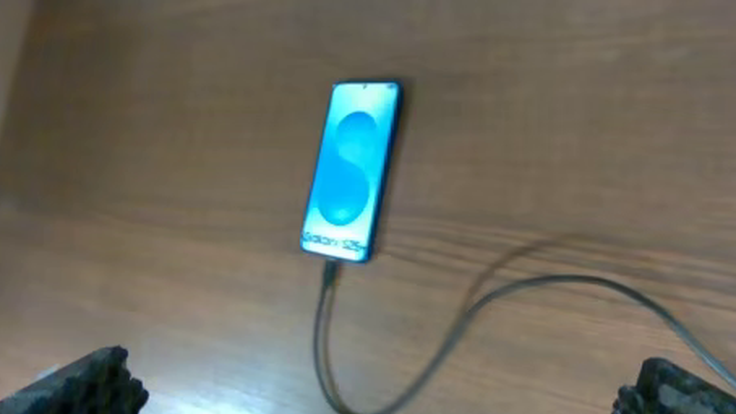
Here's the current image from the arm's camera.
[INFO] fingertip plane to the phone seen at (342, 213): 13.2 inches
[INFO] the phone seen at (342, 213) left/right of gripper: left
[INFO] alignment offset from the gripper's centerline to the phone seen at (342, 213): left by 1.6 inches, down by 5.5 inches
